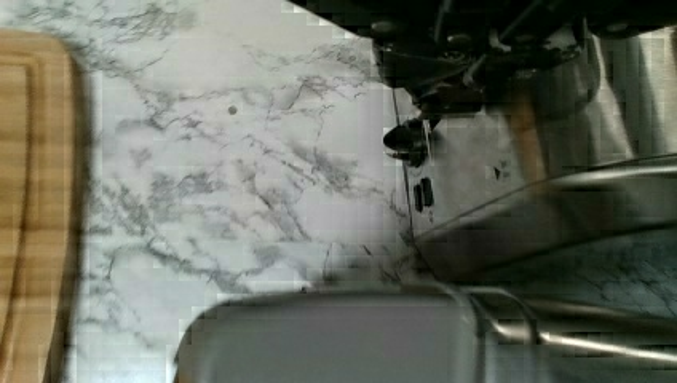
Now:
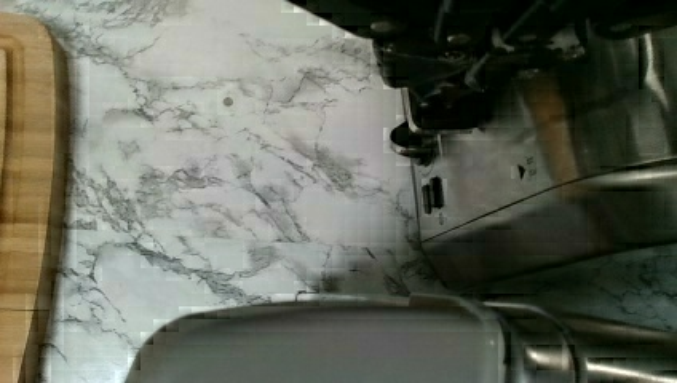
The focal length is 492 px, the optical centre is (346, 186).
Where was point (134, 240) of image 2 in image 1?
[147, 243]
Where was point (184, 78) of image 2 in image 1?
[191, 89]
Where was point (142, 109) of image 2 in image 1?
[153, 119]
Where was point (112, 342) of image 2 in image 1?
[129, 341]
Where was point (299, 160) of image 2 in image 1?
[299, 164]
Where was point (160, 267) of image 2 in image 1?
[172, 268]
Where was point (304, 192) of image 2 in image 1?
[304, 194]
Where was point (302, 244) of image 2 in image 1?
[303, 244]
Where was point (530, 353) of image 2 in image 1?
[497, 327]
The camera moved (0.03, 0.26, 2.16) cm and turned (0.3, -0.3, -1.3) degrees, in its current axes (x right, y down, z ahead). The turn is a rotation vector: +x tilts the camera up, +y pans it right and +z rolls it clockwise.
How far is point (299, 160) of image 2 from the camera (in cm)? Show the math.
Match in image 1: (299, 164)
Lens distortion: small
Corrected for the turn = (299, 164) rotated by (-0.3, 0.3, 1.3) degrees = (302, 166)
Disparity in y = 166 − 160 = 6 px, too small to triangulate
Depth by eye ≈ 30.6 cm
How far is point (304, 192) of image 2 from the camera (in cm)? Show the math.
Match in image 1: (304, 194)
Lens distortion: small
Corrected for the turn = (304, 194) rotated by (-0.3, 0.3, 1.3) degrees = (306, 196)
Disparity in y = 196 − 192 = 4 px, too small to triangulate
Depth by eye ≈ 30.2 cm
